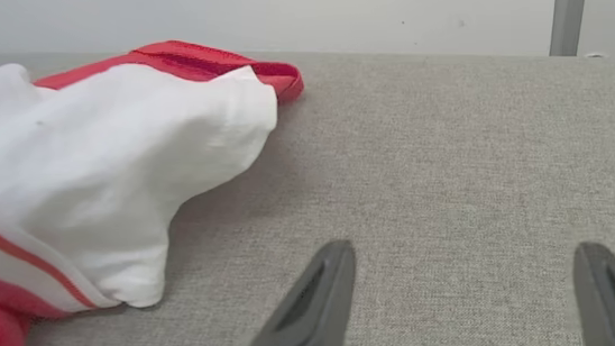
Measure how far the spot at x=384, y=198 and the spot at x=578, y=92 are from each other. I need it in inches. 6.4in
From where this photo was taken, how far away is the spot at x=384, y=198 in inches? 9.8in
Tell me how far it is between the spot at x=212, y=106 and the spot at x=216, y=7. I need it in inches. 16.4in
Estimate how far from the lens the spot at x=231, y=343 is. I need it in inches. 8.0in
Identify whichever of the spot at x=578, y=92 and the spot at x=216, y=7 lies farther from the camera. the spot at x=216, y=7
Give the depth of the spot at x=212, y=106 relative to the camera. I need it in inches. 8.0in
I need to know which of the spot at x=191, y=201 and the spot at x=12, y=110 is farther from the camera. the spot at x=191, y=201
